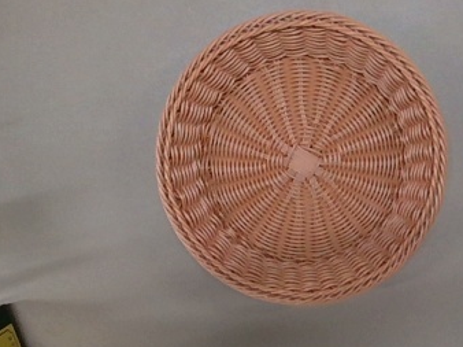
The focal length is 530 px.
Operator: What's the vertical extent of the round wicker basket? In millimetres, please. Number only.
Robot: 57
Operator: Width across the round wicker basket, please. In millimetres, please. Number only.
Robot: 286
